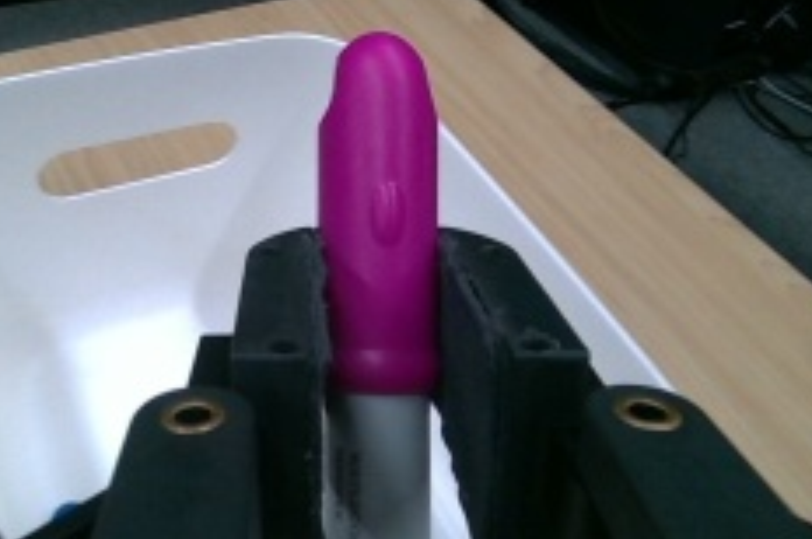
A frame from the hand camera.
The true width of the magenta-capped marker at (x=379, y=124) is 16 millimetres.
